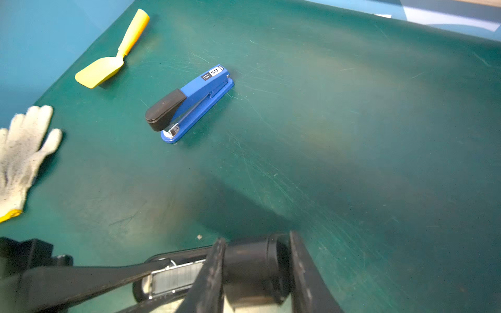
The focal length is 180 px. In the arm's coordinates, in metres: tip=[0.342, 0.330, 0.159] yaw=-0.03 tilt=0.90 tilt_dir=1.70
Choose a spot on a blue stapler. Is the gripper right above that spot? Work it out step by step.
Blue stapler: pixel (180, 109)
Going straight down, the gripper lands at: (250, 243)
Gap right in the picture ≈ -0.127 m
Gap up in the picture ≈ 0.161 m
Picture right, in the arm's axes = (cos(yaw), sin(yaw)) = (cos(-0.03), sin(-0.03)) = (1.000, -0.030)
Picture up, in the arm's axes = (-sin(yaw), cos(yaw)) = (0.030, 1.000)
Move = gap right × picture right + gap up × picture up = -0.127 × (1.000, -0.030) + 0.161 × (0.030, 1.000) = (-0.122, 0.165) m
New position = tip + move = (0.342, 0.330) + (-0.122, 0.165) = (0.220, 0.495) m
Distance to move = √((-0.122)² + 0.165²) = 0.205 m
Lined up (within 0.02 m)? 0.205 ≥ 0.02, so no
